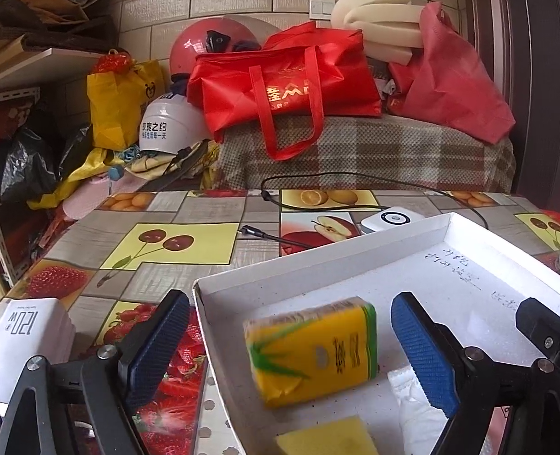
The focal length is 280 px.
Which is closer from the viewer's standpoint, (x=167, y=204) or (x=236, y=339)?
(x=236, y=339)

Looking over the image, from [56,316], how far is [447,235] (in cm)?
41.1

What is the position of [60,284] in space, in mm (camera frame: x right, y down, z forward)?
(-249, 65, 244)

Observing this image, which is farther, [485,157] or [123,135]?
[123,135]

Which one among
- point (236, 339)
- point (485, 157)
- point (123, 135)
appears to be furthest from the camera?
point (123, 135)

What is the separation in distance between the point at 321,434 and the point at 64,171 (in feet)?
2.722

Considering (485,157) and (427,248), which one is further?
(485,157)

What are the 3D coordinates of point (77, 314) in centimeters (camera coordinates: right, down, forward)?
(-19.5, 8.4, 21.2)

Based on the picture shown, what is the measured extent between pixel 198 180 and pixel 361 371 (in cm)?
60.2

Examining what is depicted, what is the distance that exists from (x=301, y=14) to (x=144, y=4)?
0.551 m

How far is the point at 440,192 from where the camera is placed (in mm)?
470

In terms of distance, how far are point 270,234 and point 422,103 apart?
0.481m

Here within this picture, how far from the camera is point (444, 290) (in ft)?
0.764

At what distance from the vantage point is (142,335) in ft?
0.256

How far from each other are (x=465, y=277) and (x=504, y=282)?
53 mm

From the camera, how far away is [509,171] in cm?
53.2

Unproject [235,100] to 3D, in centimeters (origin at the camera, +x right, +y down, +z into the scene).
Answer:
(-8.8, -25.0, 51.3)

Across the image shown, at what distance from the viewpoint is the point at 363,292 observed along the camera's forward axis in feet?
0.781

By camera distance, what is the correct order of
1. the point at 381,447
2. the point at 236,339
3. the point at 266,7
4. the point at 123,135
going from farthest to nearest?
the point at 266,7
the point at 123,135
the point at 236,339
the point at 381,447

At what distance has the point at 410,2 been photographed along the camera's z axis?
1.499ft

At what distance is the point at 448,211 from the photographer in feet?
1.356

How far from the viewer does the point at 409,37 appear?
1.715ft

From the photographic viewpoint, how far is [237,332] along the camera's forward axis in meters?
0.201
